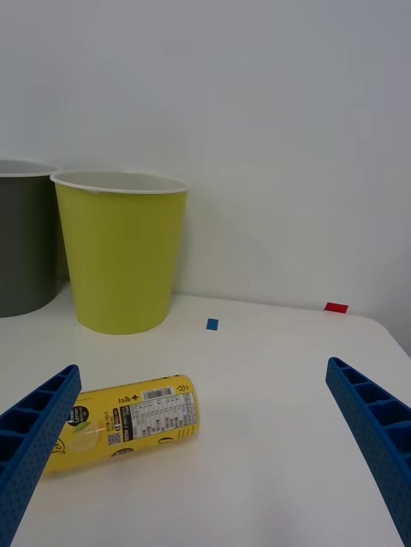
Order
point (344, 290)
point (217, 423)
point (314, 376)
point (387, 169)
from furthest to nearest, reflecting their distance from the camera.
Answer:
1. point (344, 290)
2. point (387, 169)
3. point (314, 376)
4. point (217, 423)

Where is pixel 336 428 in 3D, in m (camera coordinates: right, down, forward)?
(0.160, 0.182, 0.396)

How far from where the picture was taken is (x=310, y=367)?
505 mm

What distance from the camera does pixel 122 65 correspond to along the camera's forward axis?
0.54 metres

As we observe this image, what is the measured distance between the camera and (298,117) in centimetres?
56.0

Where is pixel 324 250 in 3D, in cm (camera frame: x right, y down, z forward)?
(23.6, -4.9, 64.5)

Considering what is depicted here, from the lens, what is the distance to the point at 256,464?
13.39 inches

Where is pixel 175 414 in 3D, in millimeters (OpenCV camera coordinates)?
(-26, 134, 326)

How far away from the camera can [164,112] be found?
0.57 m

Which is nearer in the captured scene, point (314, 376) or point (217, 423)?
point (217, 423)

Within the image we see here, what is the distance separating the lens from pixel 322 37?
0.51 m

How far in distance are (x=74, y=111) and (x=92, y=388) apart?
1.515 feet

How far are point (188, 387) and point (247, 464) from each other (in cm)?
9.8

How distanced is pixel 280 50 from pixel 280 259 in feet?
1.15

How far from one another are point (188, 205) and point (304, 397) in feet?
1.25

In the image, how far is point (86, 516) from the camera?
277 mm

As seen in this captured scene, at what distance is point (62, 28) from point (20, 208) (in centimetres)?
30.3

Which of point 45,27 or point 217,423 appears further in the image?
point 45,27

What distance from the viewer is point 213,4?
0.51 metres

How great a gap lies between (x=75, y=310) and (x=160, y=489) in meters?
0.33

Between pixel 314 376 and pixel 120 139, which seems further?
pixel 120 139

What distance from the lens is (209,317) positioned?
613 mm

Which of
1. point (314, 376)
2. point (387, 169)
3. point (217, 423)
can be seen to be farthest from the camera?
point (387, 169)
